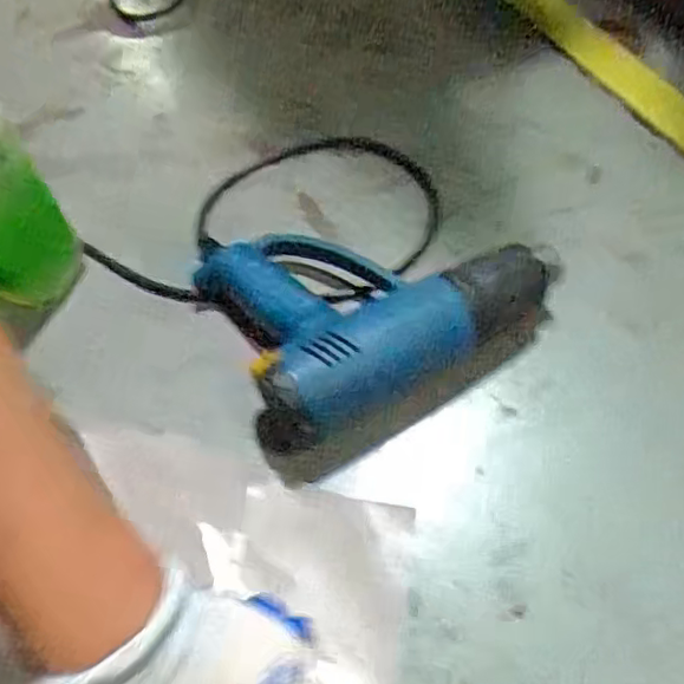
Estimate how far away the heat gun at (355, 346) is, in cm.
53.9
